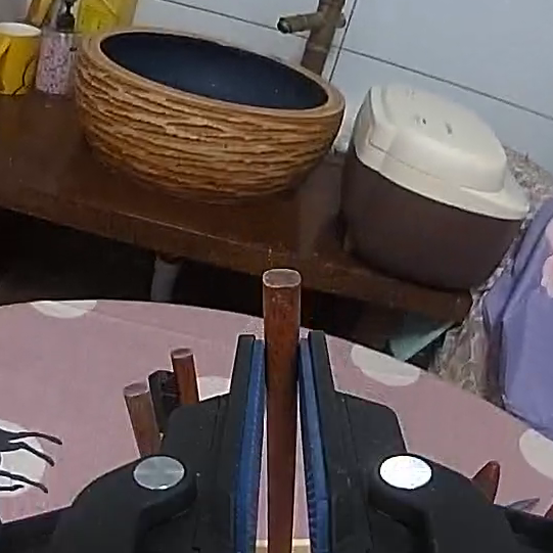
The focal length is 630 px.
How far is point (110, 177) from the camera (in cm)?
80.0
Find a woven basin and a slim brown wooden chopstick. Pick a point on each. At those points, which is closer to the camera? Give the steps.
Woven basin: at (186, 112), depth ≈ 71.8 cm
Slim brown wooden chopstick: at (282, 288), depth ≈ 11.5 cm
Comparison: 11.5 < 71.8
Answer: slim brown wooden chopstick
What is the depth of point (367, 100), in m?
0.819
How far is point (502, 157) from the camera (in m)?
0.727
